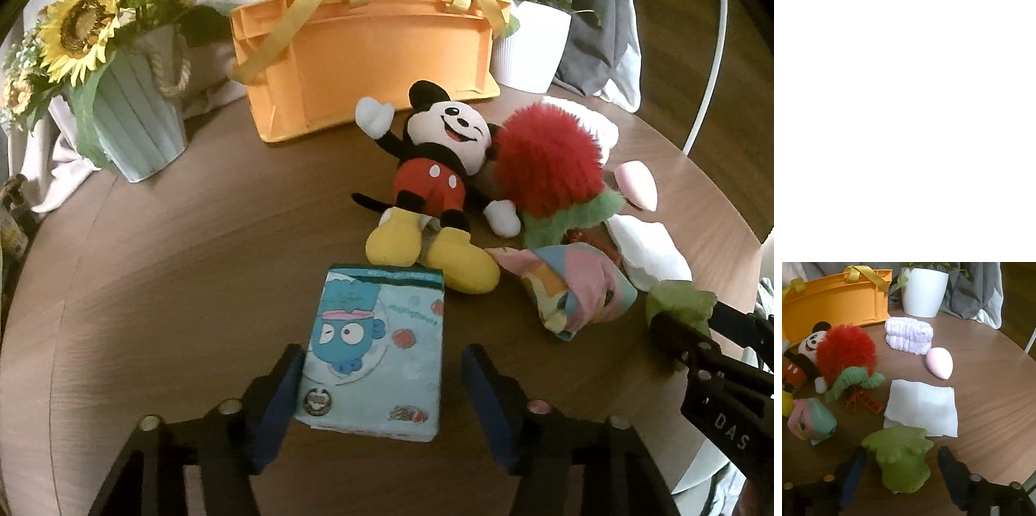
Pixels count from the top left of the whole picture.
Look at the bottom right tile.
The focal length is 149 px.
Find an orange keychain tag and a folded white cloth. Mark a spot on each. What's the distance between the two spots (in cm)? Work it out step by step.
Orange keychain tag: pixel (865, 402), depth: about 16.9 cm
Folded white cloth: pixel (921, 409), depth: about 16.7 cm
Gap across the image: about 6.4 cm
Depth gap = 16.9 - 16.7 = 0.2 cm
Total distance = sqrt(gap across the image^2 + depth gap^2) = sqrt(6.4^2 + 0.2^2) = 6.4 cm
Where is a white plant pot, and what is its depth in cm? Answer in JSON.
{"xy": [923, 293], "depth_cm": 30.8}
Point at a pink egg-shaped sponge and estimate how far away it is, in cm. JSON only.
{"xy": [939, 362], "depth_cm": 19.1}
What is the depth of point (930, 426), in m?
0.154
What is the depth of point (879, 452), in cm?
10.3
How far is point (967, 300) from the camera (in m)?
0.370
